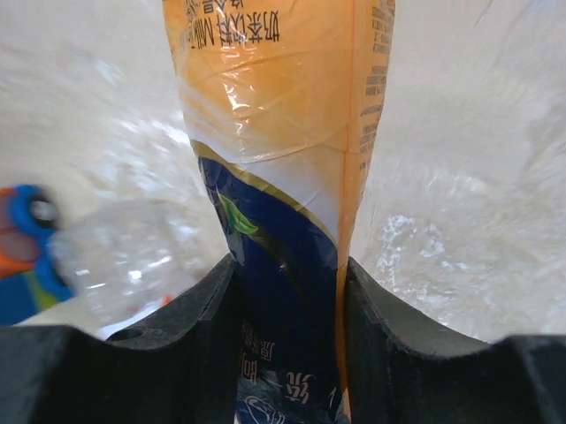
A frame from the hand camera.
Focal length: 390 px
[INFO] the orange-labelled bottle at x=268, y=132–the surface at x=68, y=286 distance: 26.7 cm.
[INFO] the orange-labelled bottle at x=268, y=132 or the surface at x=187, y=223 nearer camera: The orange-labelled bottle at x=268, y=132.
[INFO] the surface at x=68, y=286 depth (from camera): 29.7 cm.
[INFO] the surface at x=522, y=83 depth estimate: 25.1 cm.
[INFO] the surface at x=483, y=163 vs the surface at x=251, y=195 farther: The surface at x=483, y=163.
[INFO] shallower of the surface at x=476, y=195 and the surface at x=208, y=38: The surface at x=208, y=38.
[INFO] 3D dist the surface at x=483, y=163 to the surface at x=208, y=38: 22.8 cm.
